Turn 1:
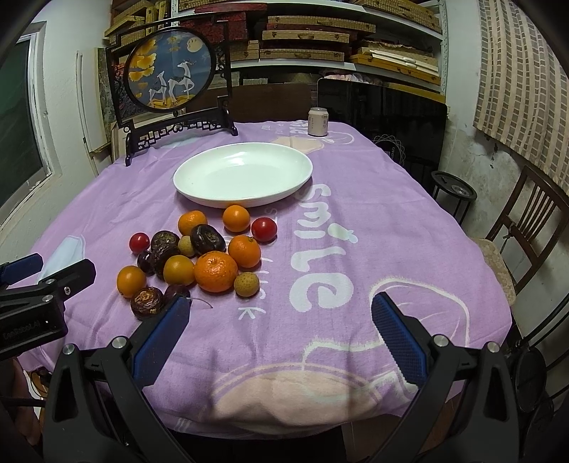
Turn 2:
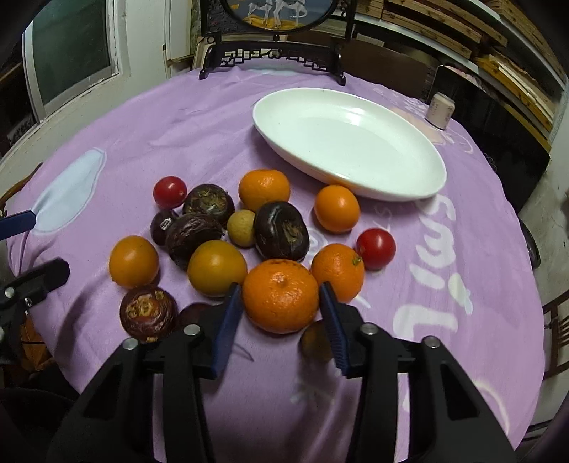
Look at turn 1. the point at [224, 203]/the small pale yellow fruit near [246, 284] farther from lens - the point at [224, 203]
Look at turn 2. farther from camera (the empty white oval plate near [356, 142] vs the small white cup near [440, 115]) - the small white cup
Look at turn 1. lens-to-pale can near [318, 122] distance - 61.0 centimeters
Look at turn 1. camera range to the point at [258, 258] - 23.6 centimeters
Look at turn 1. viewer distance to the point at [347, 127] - 72.7 centimeters
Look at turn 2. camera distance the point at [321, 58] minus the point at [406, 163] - 22.5 centimeters
